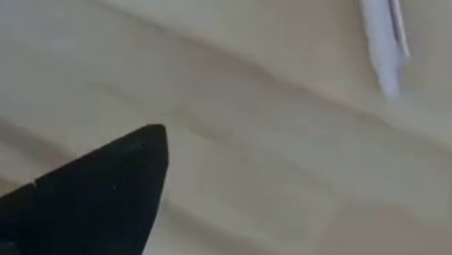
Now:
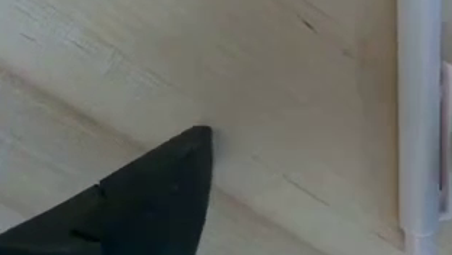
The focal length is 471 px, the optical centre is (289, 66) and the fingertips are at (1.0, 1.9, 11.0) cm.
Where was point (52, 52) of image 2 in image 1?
out of view
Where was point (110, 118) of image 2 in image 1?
[172, 25]
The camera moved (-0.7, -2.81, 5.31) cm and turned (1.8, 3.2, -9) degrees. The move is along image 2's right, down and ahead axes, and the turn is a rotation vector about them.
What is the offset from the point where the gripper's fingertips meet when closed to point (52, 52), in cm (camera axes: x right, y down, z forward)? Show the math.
Match in image 1: out of view, so can't triangulate
Estimated depth ≈ 9.9 cm
Right of the camera = (x - centre x) · depth / focal length = (52 - 289) · 9.9 / 471 = -5.0 cm
Down from the camera = (y - centre y) · depth / focal length = (52 - 66) · 9.9 / 471 = -0.3 cm
From the fingertips = (right, down, depth) - fingertips = (-5.0, -0.3, 9.9) - (1.0, 1.9, 11.0) = (-6.0, -2.2, -1.1) cm
Would closing now pinch that exact spot? no
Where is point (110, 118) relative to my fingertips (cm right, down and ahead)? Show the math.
Match in image 1: (172, 25)
Lens distortion: small
Without the rotation = (172, 25) rotated by (-1.8, -3.2, 9) degrees = (151, 19)
Disparity in y = 19 - 118 = -99 px
Pixels from centre = 19 - 66 = -47 px
Depth = (focal length · move down - pixels from centre · move ahead) / disparity = (471 · (-2.81) - (-47) · 5.31) / (-99) = (-1323.51 - (-249.57)) / (-99) = -1073.94 / (-99) = 10.8 cm
Right of the camera = (x - centre x) · depth / focal length = (110 - 289) · 10.8 / 471 = -4.1 cm
Down from the camera = (y - centre y) · depth / focal length = (118 - 66) · 10.8 / 471 = 1.2 cm
From the fingertips = (right, down, depth) - fingertips = (-4.1, 1.2, 10.8) - (1.0, 1.9, 11.0) = (-5.1, -0.7, -0.2) cm
Would closing now pinch that exact spot? no
